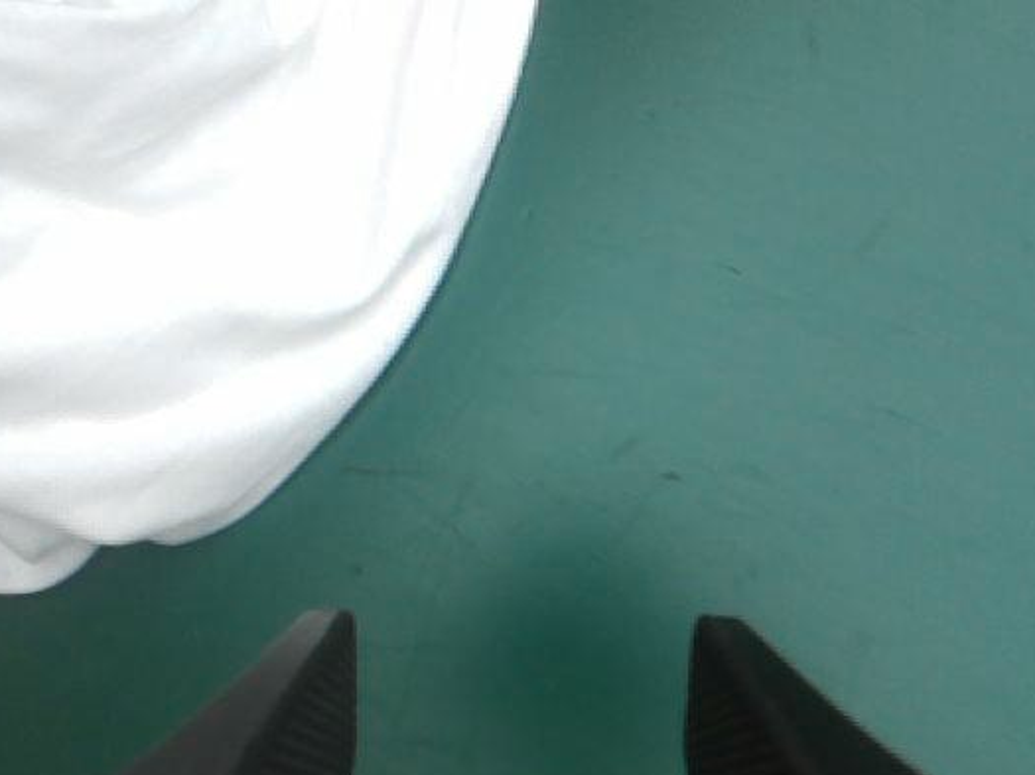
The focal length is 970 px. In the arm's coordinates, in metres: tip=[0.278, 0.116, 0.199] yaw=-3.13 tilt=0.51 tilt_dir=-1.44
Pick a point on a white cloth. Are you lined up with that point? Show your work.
White cloth: at (251, 284)
Where the gripper would land: (544, 624)
Error right in the picture ≈ -0.076 m
Error up in the picture ≈ 0.084 m
Picture right, in the arm's axes = (cos(yaw), sin(yaw)) = (cos(-3.13), sin(-3.13)) = (-1.000, -0.012)
Picture up, in the arm's axes = (-sin(yaw), cos(yaw)) = (0.012, -1.000)
Move = error right × picture right + error up × picture up = -0.076 × (-1.000, -0.012) + 0.084 × (0.012, -1.000) = (0.077, -0.083) m
New position = tip + move = (0.278, 0.116) + (0.077, -0.083) = (0.355, 0.033) m
Length of the move = √(0.077² + (-0.083)²) = 0.113 m
Lined up (within 0.02 m)? 0.113 ≥ 0.02, so no
